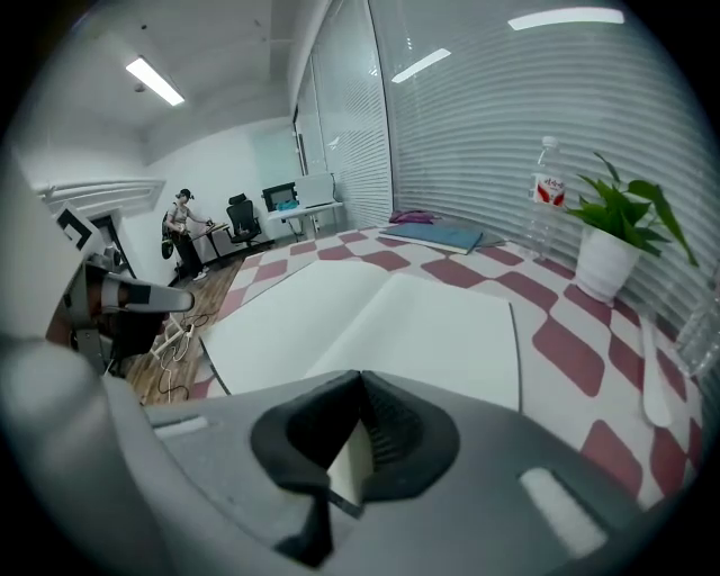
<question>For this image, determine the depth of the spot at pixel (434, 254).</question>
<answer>0.289 m</answer>
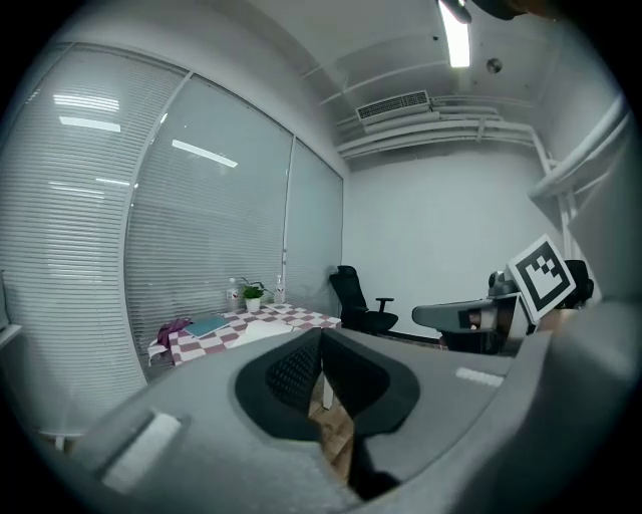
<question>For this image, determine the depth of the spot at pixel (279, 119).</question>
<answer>1.141 m</answer>
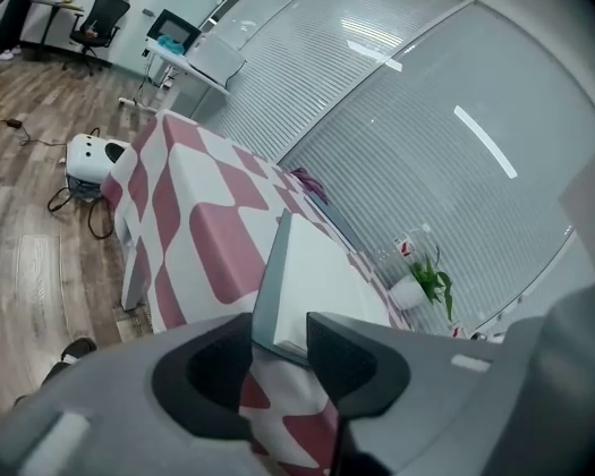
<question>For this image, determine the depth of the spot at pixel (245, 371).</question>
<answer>0.081 m</answer>
